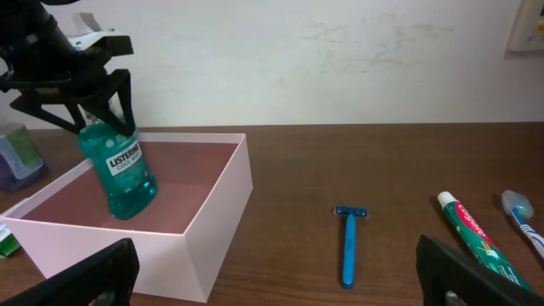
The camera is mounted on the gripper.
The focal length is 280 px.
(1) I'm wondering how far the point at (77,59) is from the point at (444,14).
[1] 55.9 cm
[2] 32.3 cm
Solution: [1] 55.9 cm
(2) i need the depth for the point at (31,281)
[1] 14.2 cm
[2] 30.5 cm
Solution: [2] 30.5 cm
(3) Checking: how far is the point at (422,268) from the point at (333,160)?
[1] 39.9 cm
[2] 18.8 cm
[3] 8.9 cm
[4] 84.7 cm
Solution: [1] 39.9 cm
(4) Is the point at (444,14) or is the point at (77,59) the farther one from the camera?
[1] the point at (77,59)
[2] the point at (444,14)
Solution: [2] the point at (444,14)
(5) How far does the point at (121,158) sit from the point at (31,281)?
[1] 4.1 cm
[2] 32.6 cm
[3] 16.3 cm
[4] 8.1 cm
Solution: [3] 16.3 cm
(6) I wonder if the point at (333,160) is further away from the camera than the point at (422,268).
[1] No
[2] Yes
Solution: [2] Yes
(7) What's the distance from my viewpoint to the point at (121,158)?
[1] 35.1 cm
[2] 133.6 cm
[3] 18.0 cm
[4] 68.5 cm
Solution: [1] 35.1 cm
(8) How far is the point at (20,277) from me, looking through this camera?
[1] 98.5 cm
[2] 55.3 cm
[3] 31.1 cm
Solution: [3] 31.1 cm
